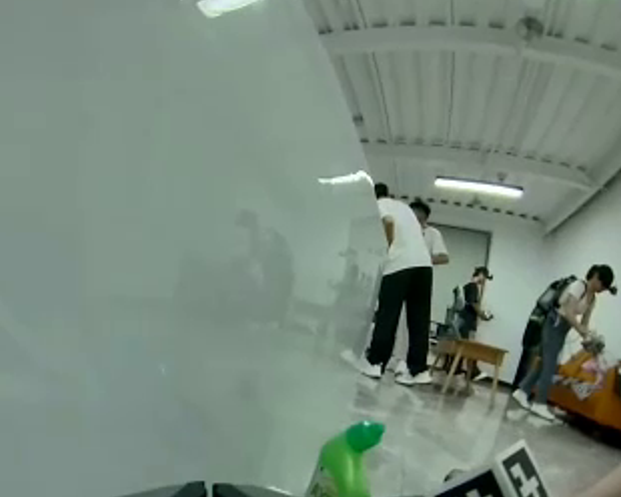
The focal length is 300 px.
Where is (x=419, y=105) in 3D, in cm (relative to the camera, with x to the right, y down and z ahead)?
(132.9, -169.9, 376.2)

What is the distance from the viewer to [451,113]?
12.417 feet

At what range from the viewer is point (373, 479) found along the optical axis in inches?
23.53

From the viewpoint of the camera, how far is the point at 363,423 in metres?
0.31

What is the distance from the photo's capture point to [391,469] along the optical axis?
2.251 feet

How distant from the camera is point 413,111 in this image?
3.90 m

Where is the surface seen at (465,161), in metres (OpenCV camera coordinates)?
(2.146, -1.239, 4.387)

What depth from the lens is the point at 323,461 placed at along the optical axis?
0.990 feet

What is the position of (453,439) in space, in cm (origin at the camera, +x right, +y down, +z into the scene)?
(65.7, 74.1, 113.8)

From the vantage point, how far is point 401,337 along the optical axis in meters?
3.15

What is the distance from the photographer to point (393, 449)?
0.84 metres

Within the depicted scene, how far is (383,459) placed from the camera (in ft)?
2.43
